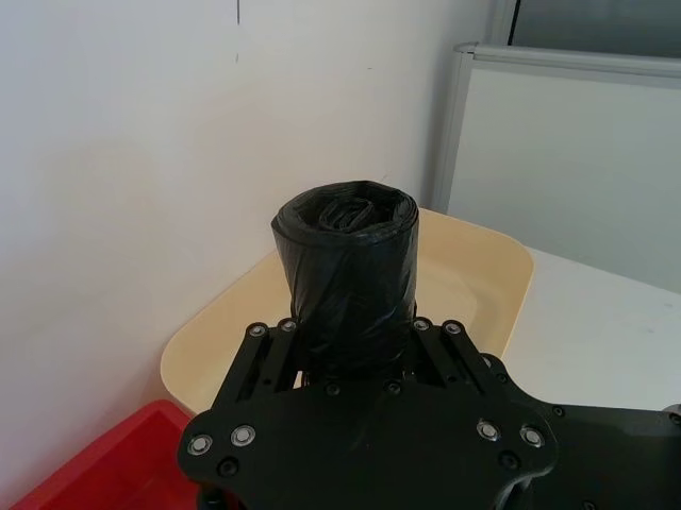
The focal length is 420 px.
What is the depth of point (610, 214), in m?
0.646
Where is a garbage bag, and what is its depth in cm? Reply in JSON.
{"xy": [342, 332], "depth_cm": 13.0}
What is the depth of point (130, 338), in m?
0.342
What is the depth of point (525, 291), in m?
0.391
